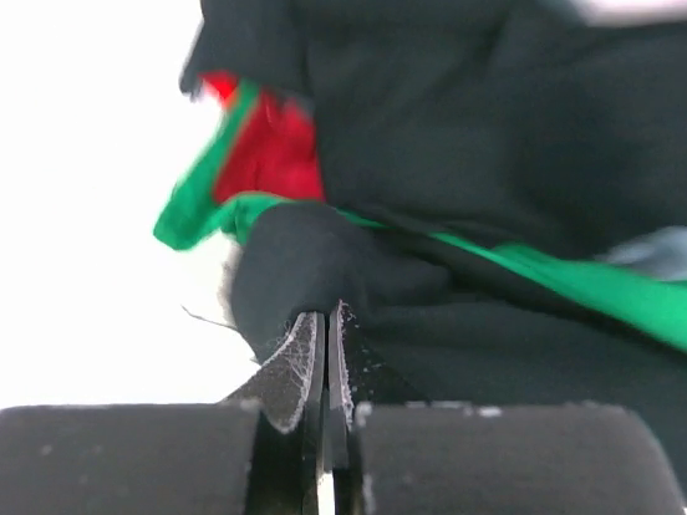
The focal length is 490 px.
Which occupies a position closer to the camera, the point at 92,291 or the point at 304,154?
the point at 304,154

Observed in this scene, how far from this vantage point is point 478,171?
30.2cm

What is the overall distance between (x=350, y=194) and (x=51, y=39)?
0.322 metres

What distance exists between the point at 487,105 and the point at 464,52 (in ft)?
0.136

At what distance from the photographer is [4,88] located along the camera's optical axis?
0.419m

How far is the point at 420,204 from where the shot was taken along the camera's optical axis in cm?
30.8

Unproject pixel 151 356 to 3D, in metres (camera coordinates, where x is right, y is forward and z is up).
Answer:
(-0.153, 0.385, -0.079)

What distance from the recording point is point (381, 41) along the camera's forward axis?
1.063ft

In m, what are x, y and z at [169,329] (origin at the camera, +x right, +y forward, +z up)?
(-0.139, 0.386, -0.057)

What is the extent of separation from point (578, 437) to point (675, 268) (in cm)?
25.8

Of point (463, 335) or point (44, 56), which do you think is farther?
point (44, 56)

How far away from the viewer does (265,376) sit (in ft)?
0.296

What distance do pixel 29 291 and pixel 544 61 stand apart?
0.424 metres

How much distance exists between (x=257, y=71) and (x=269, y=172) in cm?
6.8

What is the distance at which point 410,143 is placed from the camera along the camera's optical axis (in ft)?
1.055

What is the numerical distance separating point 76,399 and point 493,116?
37.7 cm

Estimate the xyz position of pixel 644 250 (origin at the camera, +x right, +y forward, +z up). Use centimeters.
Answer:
(15.4, 24.9, 0.4)

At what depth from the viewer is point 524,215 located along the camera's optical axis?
0.287 meters

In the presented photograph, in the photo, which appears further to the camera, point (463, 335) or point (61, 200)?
point (61, 200)

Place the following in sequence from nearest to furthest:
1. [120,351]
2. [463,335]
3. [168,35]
[463,335] → [120,351] → [168,35]

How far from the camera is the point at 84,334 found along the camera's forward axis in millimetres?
389

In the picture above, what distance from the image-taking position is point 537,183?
28.3 centimetres

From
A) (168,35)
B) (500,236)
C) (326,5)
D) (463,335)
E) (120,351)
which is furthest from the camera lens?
(168,35)
